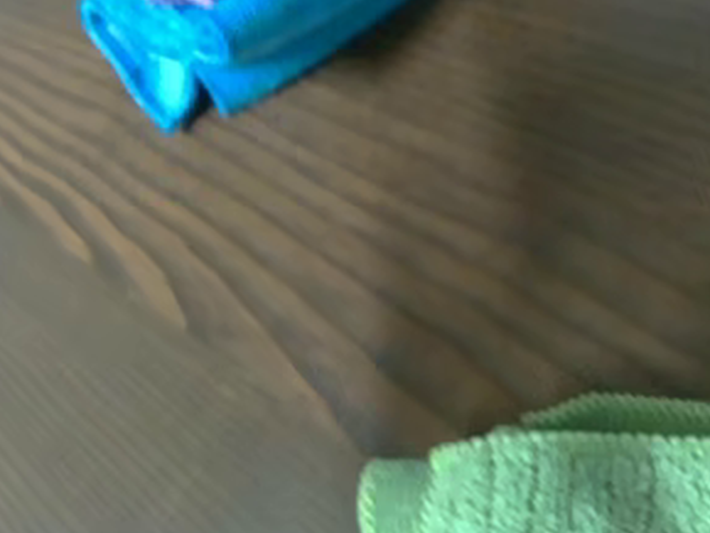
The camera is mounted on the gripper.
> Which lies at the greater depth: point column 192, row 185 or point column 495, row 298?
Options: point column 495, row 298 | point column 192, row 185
point column 192, row 185
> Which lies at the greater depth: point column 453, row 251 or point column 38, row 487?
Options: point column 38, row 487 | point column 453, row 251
point column 38, row 487
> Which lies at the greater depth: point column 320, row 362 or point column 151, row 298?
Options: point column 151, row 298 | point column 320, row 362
point column 151, row 298
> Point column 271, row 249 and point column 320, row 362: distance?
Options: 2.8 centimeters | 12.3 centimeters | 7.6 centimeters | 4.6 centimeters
4.6 centimeters
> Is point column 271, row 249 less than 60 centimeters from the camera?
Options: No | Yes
Yes
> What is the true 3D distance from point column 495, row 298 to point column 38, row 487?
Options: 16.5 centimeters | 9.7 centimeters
16.5 centimeters
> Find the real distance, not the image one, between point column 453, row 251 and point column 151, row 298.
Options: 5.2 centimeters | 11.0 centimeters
11.0 centimeters
